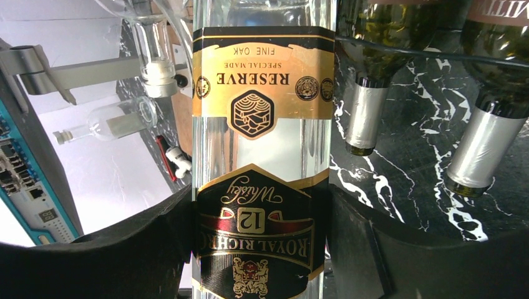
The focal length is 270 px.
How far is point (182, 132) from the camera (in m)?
0.66
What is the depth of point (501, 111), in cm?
16.8
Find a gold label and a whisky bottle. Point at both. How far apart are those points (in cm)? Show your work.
Gold label: pixel (263, 66), depth ≈ 10.8 cm
Whisky bottle: pixel (263, 40), depth ≈ 10.6 cm
Offset across the image ≈ 1.0 cm
Depth offset = 10.8 − 10.6 = 0.2 cm
Straight-line distance = √(offset across the image² + depth offset²) = √(1.0² + 0.2²) = 1.0 cm
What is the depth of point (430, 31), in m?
0.19
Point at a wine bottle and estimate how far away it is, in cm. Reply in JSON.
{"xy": [495, 34], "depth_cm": 14.6}
